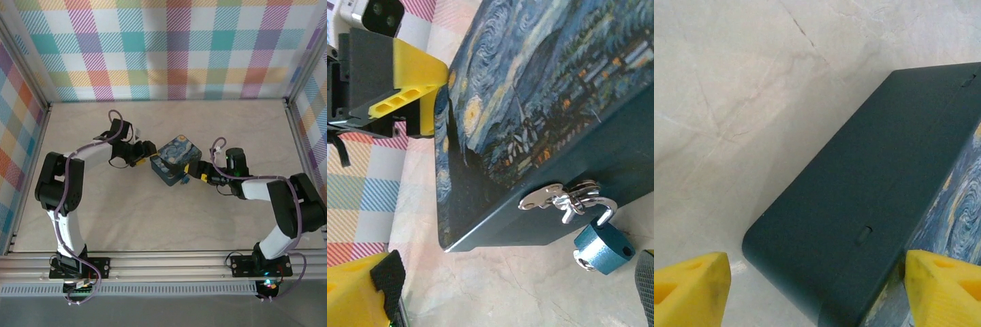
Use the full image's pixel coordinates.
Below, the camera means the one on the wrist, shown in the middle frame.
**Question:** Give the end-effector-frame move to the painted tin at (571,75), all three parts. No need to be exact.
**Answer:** right 2 centimeters, then up 6 centimeters, then forward 2 centimeters

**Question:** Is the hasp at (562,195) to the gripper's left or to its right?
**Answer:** right

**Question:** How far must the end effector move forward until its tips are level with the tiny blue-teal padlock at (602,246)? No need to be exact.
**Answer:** 3 centimeters

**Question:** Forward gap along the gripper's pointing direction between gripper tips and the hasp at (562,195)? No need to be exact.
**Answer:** 2 centimeters

